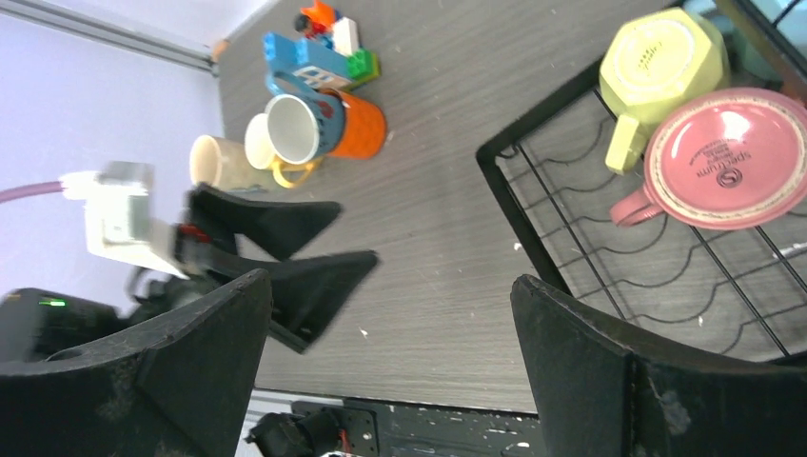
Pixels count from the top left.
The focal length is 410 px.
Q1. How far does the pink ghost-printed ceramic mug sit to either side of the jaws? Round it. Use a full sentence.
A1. The lateral move that lines the hand up with the pink ghost-printed ceramic mug is 20 cm right.

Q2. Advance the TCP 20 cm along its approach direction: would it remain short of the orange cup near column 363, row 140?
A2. yes

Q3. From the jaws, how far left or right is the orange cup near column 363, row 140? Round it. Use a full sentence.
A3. The left/right gap between the gripper fingers and the orange cup near column 363, row 140 measures 4 cm left.

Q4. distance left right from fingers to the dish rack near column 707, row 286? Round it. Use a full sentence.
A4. Compared with the fingertips, the dish rack sits off to the side by 27 cm right.

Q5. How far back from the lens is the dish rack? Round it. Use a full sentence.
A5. Relative to the camera, the dish rack sits at a depth of 35 cm.

